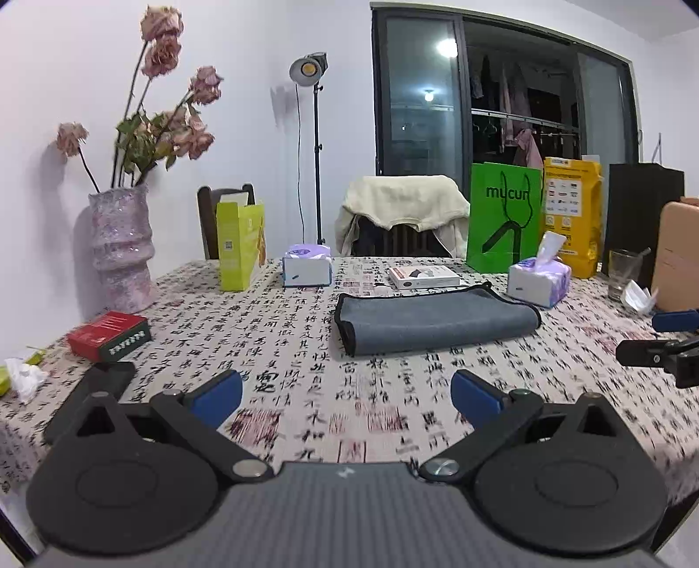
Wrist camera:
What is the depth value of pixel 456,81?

I'd estimate 196.9 cm.

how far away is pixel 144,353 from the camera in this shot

39.6 cm, roughly.

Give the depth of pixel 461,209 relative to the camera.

I'd say 154.8 cm.

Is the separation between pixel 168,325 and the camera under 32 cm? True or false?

False

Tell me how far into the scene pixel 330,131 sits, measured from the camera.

Its depth is about 199.8 cm.

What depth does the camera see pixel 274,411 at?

Around 30.1 cm.

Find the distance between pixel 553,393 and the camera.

29.8 cm or so.

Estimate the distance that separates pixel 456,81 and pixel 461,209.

They're about 120.4 cm apart.

